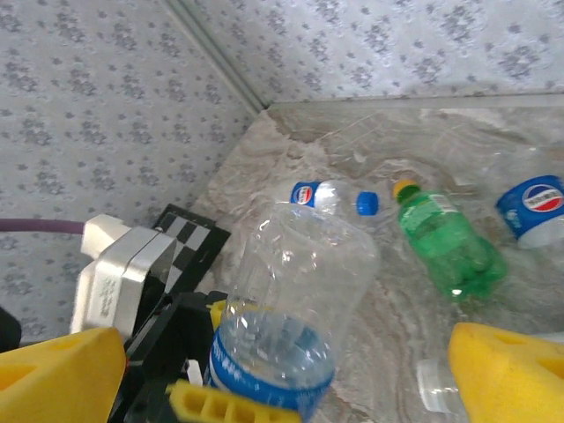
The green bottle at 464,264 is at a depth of twenty-nine centimetres.
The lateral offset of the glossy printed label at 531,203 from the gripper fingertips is twenty-one centimetres right.
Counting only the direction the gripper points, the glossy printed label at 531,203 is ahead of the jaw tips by twenty centimetres.
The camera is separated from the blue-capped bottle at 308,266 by sixteen centimetres.
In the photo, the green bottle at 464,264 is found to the right of the gripper.
